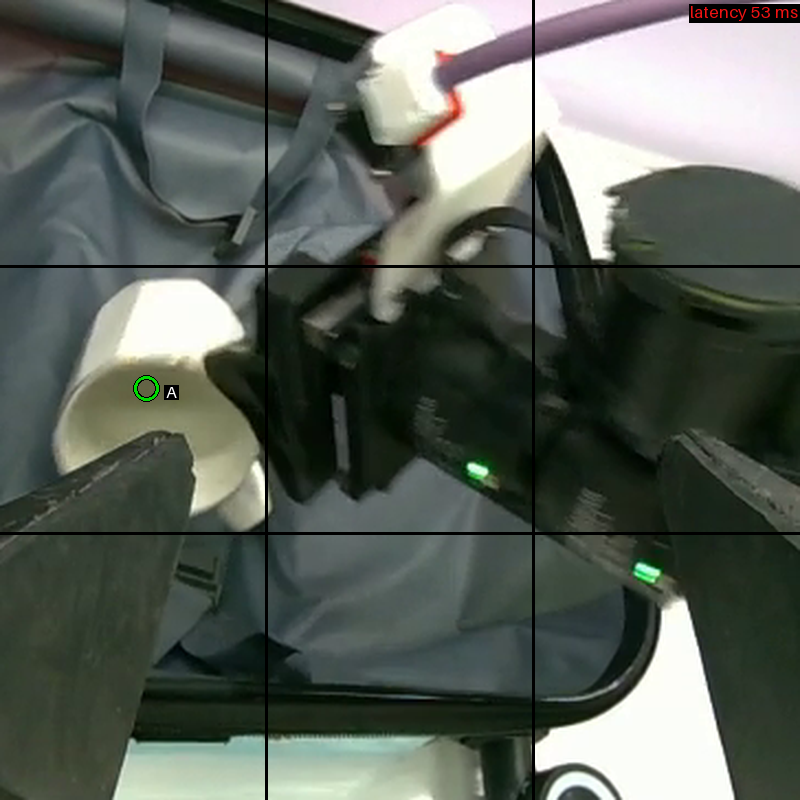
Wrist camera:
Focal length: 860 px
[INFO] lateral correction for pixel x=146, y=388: left
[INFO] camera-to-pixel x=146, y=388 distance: 383mm
